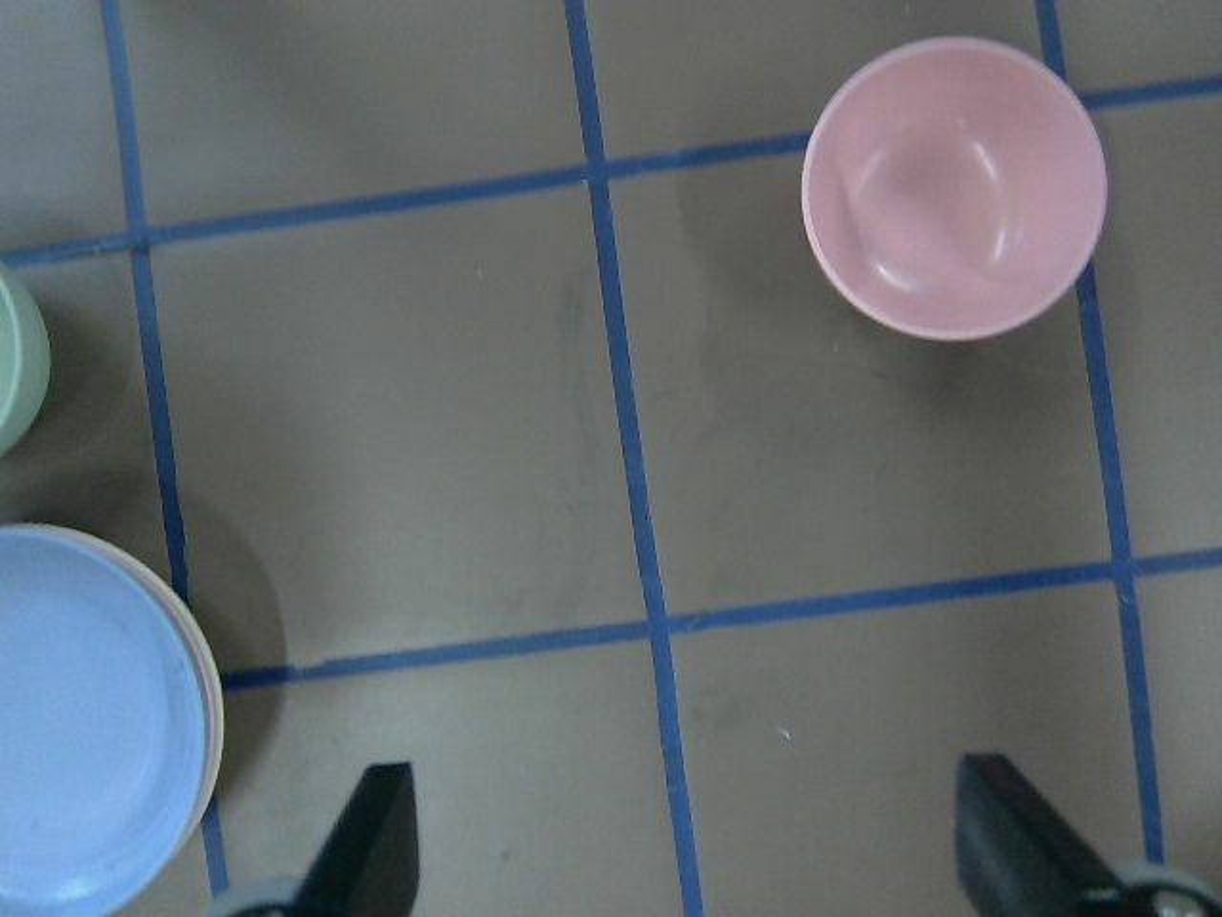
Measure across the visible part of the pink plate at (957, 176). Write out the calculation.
Actual size ≈ 13.4 cm
Edge pixels: (802, 189), (1104, 189)
Size in pixels = 1104 − 802 = 302 px
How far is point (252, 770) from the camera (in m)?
0.47
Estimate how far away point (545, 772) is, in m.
0.46
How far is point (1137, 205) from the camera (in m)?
0.45
